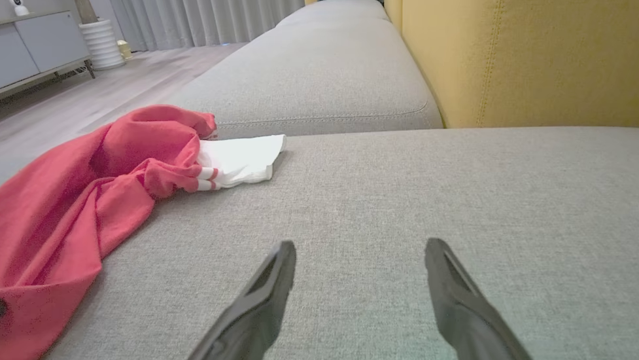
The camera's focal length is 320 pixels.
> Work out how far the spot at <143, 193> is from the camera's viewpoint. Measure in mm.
It's 252 mm away.
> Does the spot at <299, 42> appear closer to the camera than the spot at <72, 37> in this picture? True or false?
true
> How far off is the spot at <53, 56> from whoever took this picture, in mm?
I'd say 2517 mm.
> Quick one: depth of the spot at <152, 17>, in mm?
It's about 3607 mm away.
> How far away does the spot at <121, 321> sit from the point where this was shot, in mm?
Roughly 176 mm.
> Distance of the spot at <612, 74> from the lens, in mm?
403 mm or so.
